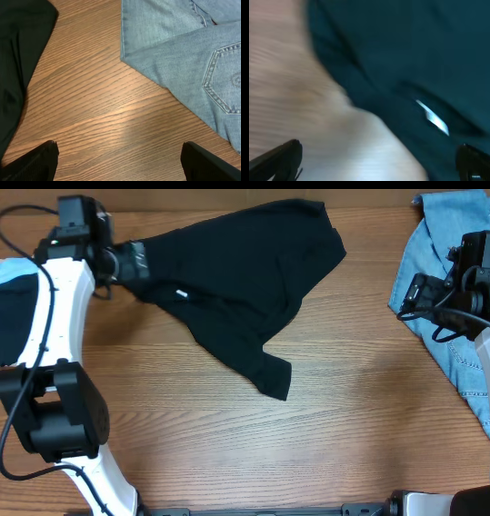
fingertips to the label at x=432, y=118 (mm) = 174
